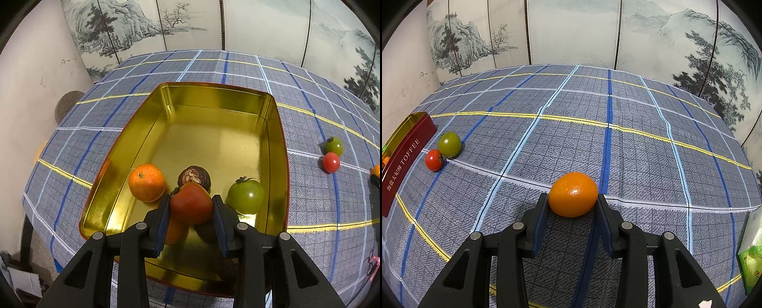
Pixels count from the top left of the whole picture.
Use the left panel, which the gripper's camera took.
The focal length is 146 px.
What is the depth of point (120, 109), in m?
0.268
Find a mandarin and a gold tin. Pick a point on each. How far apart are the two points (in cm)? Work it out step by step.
Mandarin: pixel (146, 182), depth: about 13.8 cm
Gold tin: pixel (277, 151), depth: about 14.2 cm
Offset in the image plane: about 14.3 cm
Depth offset = 14.2 - 13.8 = 0.4 cm
Distance = sqrt(offset in the image plane^2 + depth offset^2) = sqrt(14.3^2 + 0.4^2) = 14.3 cm
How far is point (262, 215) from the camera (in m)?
0.135
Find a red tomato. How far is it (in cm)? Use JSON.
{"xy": [191, 203], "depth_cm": 10.2}
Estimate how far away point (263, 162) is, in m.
0.169
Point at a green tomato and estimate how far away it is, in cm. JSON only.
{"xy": [246, 196], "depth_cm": 11.8}
